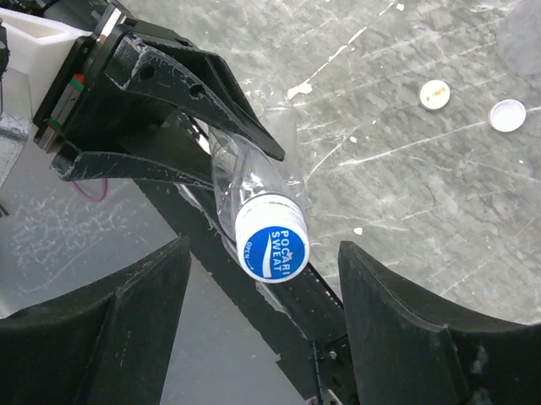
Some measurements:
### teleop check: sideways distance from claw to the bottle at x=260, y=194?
Left by 0.1 cm

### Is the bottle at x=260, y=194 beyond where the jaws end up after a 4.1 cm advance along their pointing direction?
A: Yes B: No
B

